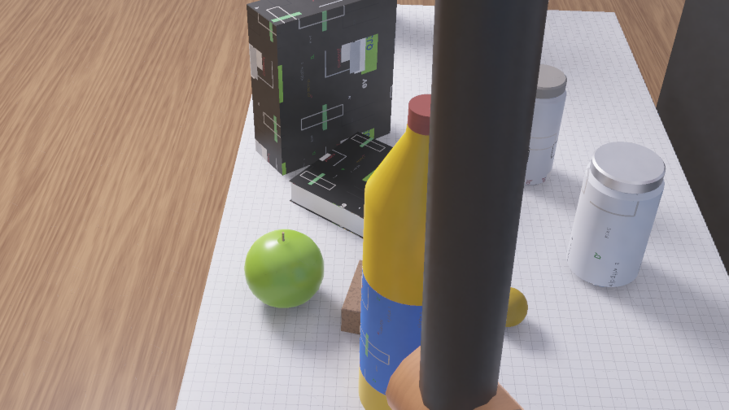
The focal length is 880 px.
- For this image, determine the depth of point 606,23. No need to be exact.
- 1410 millimeters.
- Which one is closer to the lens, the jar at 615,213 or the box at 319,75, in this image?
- The jar.
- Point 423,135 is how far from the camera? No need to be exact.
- 619 millimeters.
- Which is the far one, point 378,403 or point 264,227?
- Point 264,227.
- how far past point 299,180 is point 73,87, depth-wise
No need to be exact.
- 1339 millimeters.
